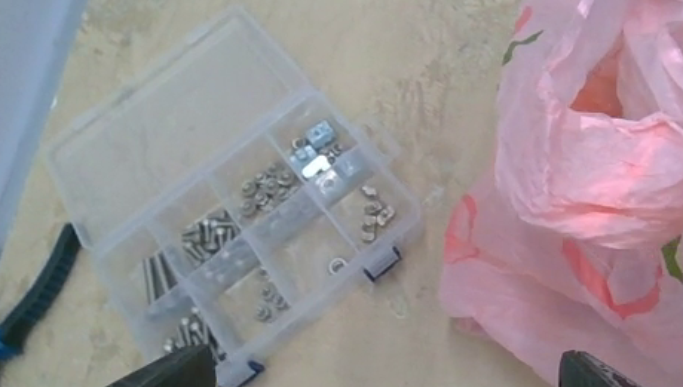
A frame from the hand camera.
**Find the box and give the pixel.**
x=239, y=214

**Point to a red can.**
There isn't a red can in this view.

